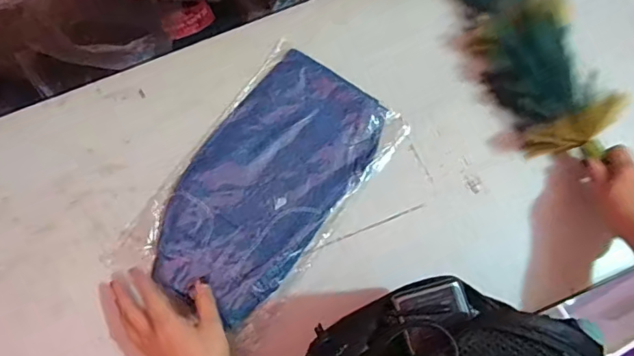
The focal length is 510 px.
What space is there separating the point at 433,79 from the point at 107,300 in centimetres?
44.5

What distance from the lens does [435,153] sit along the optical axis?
59.3cm

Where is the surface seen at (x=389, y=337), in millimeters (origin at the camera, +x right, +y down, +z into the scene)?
(55, 120, 381)

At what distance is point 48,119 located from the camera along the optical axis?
0.605 metres

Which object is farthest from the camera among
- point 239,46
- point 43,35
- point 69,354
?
point 43,35

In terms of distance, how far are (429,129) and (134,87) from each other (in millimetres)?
357

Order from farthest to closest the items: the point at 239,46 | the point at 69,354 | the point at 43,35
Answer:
the point at 43,35
the point at 239,46
the point at 69,354

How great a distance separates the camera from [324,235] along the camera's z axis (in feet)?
1.843

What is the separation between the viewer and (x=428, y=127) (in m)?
0.597

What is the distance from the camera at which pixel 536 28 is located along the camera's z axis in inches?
21.75

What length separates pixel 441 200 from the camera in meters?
0.583

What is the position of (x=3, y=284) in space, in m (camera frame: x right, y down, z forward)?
(-0.343, 0.116, 0.552)

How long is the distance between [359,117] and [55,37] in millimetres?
708

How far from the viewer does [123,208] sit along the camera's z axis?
0.575 m

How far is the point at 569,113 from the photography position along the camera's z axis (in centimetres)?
55.3

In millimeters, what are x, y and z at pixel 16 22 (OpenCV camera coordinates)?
(-579, -300, 974)

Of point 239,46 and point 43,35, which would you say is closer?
point 239,46

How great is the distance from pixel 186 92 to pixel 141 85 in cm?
5.5

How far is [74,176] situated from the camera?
0.585 meters

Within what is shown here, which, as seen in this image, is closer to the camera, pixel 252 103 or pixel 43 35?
pixel 252 103

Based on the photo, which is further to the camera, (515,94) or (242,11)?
(242,11)

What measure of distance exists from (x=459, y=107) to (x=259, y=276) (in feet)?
0.999

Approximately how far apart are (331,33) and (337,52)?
0.026 meters
